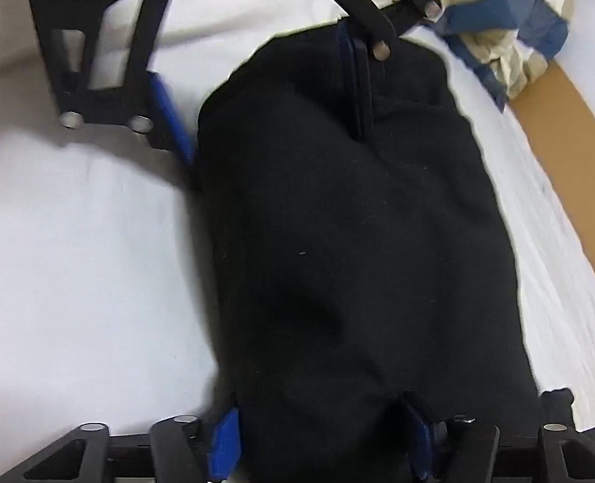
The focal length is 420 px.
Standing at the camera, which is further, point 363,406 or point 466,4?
point 466,4

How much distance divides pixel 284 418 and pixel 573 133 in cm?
111.0

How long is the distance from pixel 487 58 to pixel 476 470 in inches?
42.55

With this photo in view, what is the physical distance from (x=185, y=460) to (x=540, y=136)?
1149mm

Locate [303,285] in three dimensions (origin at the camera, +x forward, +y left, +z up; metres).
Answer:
(0.141, -0.002, -0.014)

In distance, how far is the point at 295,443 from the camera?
0.371ft

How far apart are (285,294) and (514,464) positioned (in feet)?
0.292

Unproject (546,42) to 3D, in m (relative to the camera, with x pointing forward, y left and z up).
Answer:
(0.906, -0.636, 0.559)

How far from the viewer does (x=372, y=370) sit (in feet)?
0.431

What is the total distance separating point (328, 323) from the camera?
0.138 metres

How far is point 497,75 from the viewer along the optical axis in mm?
927

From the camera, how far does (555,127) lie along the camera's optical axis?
94.1cm

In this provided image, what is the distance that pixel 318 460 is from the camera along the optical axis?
0.112m

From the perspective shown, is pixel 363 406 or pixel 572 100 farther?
pixel 572 100

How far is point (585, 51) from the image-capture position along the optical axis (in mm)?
892

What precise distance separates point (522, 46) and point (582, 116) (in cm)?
23.7

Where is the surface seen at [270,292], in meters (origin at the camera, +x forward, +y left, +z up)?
(0.143, 0.009, -0.017)

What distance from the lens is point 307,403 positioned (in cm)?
11.6

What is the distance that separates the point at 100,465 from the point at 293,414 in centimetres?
6.1

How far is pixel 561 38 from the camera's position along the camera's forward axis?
888 mm
